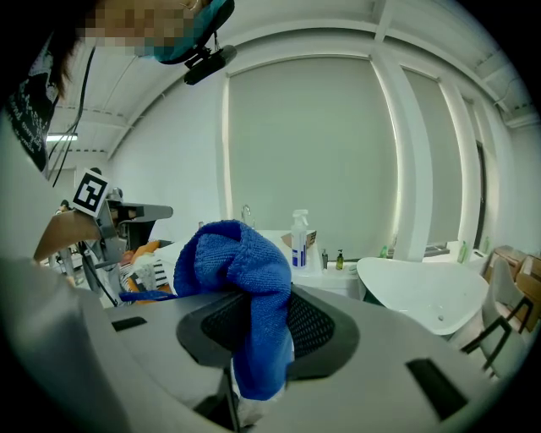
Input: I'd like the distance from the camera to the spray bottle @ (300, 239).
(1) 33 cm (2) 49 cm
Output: 2
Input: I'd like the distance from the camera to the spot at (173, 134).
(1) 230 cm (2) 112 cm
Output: 2
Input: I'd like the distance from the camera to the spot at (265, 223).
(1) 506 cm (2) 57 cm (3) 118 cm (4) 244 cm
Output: 3
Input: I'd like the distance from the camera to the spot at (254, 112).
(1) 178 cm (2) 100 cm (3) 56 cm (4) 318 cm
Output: 2
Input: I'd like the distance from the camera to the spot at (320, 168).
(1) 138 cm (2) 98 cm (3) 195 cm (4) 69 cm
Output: 2
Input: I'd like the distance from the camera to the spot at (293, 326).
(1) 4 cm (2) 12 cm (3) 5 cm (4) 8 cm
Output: 4
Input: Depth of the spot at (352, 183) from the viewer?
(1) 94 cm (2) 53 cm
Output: 1
